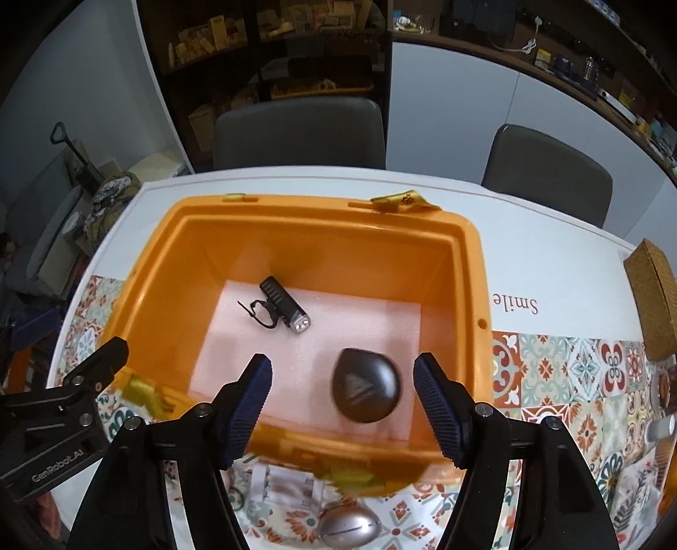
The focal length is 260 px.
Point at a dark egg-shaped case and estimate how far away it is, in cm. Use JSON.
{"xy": [366, 385], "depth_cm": 20.1}
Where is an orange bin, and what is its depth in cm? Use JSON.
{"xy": [470, 305], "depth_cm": 16.0}
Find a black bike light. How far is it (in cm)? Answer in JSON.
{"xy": [284, 307], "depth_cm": 27.5}
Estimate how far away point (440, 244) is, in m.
0.206
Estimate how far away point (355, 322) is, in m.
0.295
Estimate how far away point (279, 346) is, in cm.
28.7
